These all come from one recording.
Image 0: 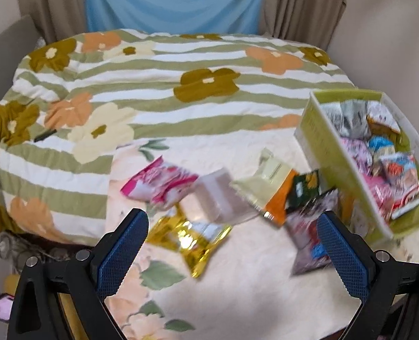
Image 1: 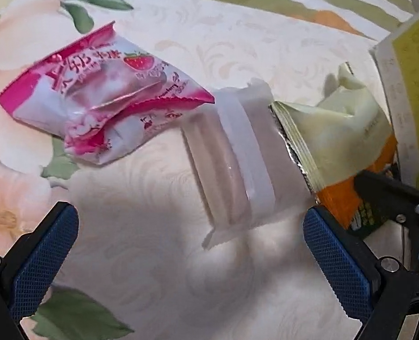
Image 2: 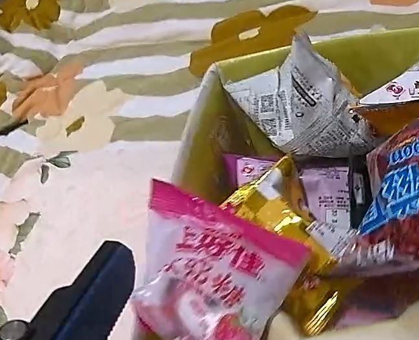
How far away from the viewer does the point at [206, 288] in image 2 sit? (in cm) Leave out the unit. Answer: 19.5
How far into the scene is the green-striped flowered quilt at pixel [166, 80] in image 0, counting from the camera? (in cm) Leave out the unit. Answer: 80.9
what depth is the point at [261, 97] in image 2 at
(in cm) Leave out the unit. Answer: 29.7
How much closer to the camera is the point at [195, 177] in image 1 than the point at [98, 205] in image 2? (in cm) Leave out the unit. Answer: 27.8
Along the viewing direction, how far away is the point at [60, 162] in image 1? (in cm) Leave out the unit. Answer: 16.0
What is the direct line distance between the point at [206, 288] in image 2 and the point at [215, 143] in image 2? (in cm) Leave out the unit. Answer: 14.5
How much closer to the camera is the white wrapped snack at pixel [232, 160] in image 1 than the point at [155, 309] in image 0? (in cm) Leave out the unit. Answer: 9.7
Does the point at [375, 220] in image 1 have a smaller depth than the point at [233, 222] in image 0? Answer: Yes
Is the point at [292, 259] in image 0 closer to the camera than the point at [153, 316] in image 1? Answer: No
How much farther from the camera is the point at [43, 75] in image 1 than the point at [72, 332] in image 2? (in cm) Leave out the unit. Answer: 5.9
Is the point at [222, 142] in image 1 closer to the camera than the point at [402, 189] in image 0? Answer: Yes
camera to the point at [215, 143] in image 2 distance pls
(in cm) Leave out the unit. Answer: 31.5
